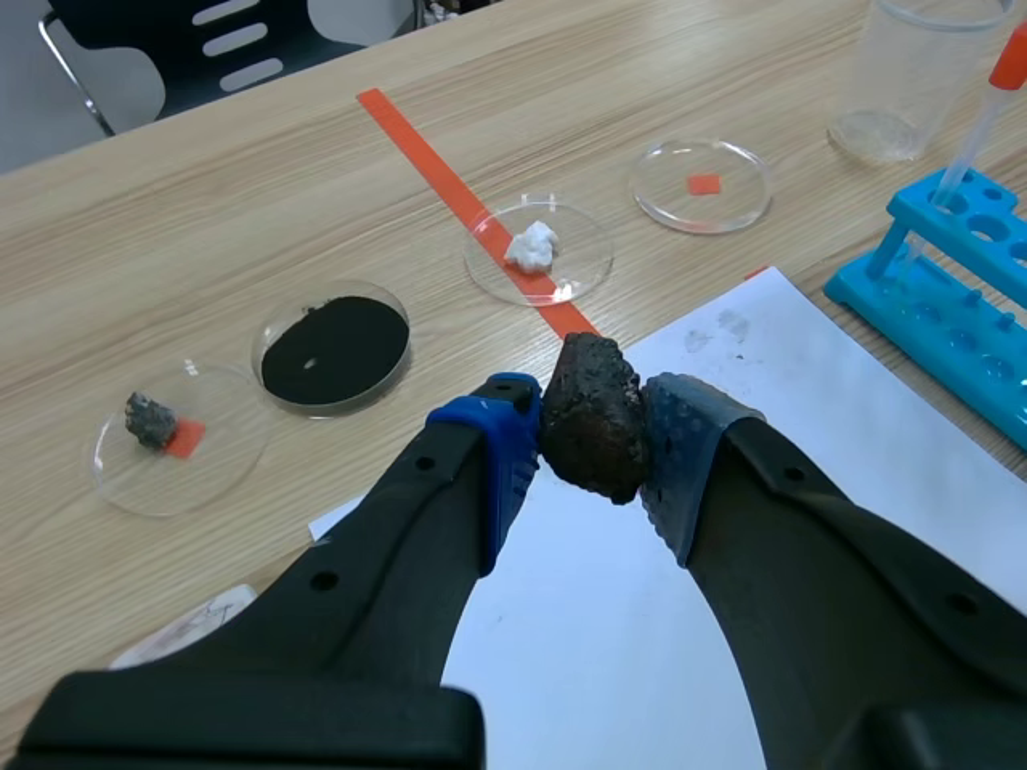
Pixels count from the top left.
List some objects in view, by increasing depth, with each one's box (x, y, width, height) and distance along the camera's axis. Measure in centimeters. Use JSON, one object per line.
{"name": "white paper sheet", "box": [444, 270, 583, 500], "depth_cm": 26.4}
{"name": "white paper sheet", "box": [308, 496, 55, 45], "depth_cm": 29.7}
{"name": "clear petri dish", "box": [90, 359, 180, 158], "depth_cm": 31.5}
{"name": "blue test tube rack", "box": [825, 168, 202, 281], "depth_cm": 32.5}
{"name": "black powder", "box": [262, 297, 147, 109], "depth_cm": 35.4}
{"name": "clear petri dish", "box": [250, 281, 161, 138], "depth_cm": 35.4}
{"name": "clear plastic cup", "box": [828, 0, 186, 162], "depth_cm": 37.6}
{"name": "white cotton ball", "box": [505, 221, 53, 52], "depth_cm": 37.7}
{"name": "clear petri dish", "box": [464, 194, 149, 112], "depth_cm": 38.9}
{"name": "clear petri dish", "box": [631, 140, 141, 94], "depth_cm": 42.3}

